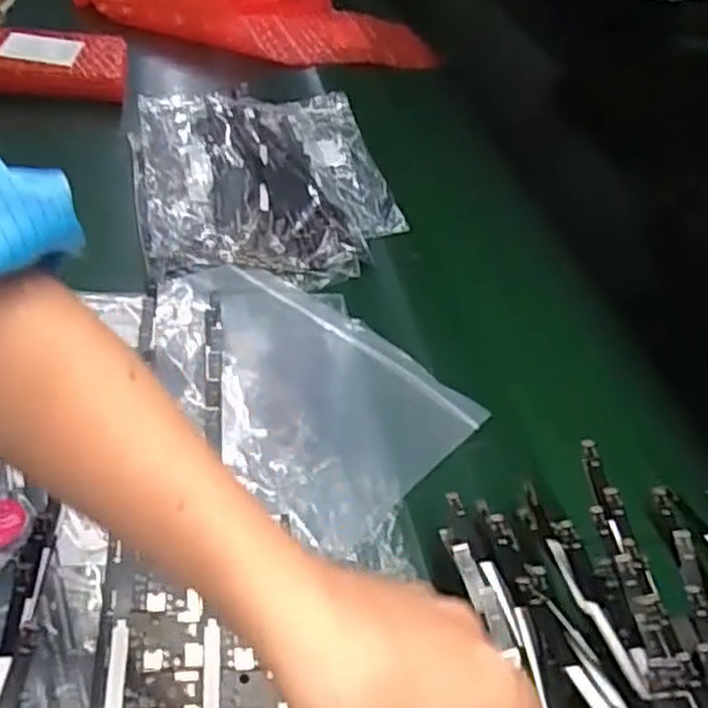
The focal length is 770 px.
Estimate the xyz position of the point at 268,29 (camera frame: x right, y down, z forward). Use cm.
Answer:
(-10.2, -38.8, 87.7)

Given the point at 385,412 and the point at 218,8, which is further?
the point at 218,8

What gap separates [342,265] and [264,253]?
5.5cm

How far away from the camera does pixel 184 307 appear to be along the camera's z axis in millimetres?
460

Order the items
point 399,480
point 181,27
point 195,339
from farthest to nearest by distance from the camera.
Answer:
point 181,27, point 195,339, point 399,480

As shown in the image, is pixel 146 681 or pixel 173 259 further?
pixel 173 259

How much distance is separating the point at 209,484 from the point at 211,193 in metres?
0.410

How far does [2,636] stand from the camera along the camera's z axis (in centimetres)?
29.3

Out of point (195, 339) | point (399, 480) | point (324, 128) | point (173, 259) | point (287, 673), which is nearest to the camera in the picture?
point (287, 673)

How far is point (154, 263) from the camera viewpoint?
50.1 cm

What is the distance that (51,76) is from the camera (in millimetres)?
693

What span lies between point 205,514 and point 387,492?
18.8cm

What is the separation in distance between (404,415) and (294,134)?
1.155 feet

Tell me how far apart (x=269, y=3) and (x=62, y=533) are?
0.813 metres

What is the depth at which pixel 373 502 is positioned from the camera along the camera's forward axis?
381mm

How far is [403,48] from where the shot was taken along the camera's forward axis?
3.071ft

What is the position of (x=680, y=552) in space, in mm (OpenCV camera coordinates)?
(136, 82, 347)

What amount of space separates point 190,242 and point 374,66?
459mm

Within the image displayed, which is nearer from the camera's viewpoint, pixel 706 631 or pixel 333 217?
pixel 706 631

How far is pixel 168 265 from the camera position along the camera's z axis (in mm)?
500

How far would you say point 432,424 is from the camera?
42.3cm

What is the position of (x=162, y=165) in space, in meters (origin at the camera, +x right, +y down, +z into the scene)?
(-0.154, -0.152, 0.594)

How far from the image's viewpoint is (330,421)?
0.410m
